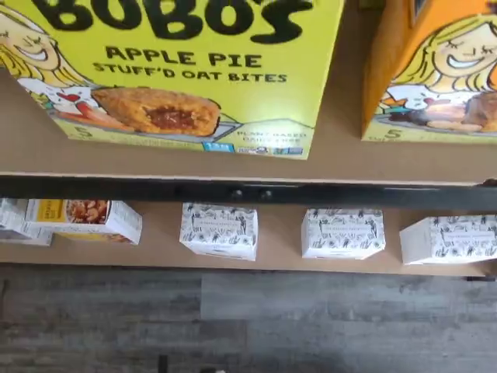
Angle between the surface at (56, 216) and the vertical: 88°
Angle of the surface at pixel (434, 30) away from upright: 2°
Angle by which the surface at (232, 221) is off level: 1°
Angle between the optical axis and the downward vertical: 14°
